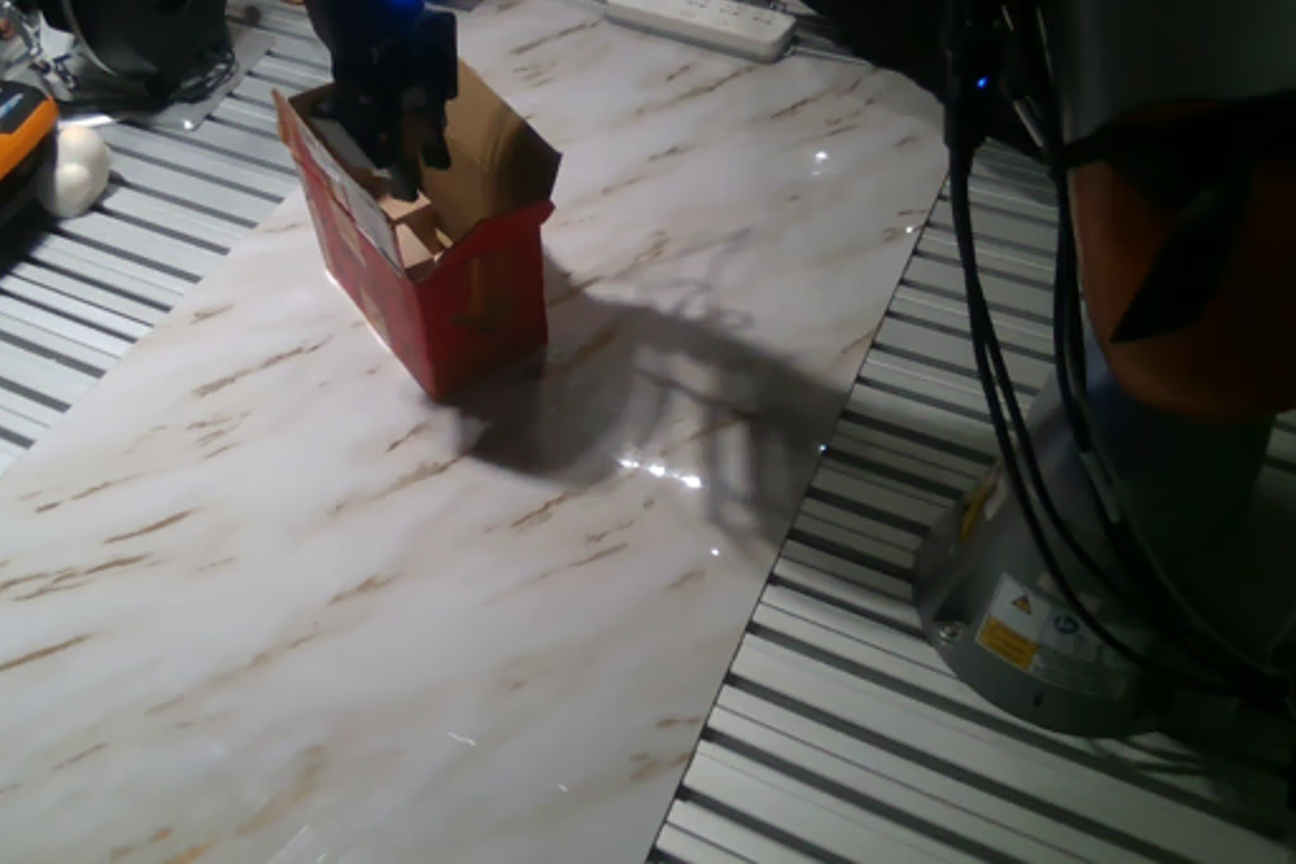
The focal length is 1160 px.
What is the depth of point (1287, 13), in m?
0.443
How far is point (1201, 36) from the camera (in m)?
0.456
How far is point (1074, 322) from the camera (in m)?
0.546
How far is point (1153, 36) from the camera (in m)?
0.467
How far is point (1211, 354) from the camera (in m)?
0.490
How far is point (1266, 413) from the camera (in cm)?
49.4
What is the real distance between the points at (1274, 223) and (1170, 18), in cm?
9.1
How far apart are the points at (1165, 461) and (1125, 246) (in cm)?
11.2
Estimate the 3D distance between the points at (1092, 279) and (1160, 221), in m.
0.042
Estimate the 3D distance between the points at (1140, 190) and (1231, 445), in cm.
12.2
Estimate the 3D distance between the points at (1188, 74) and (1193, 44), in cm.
1.2
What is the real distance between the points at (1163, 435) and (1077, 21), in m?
0.188
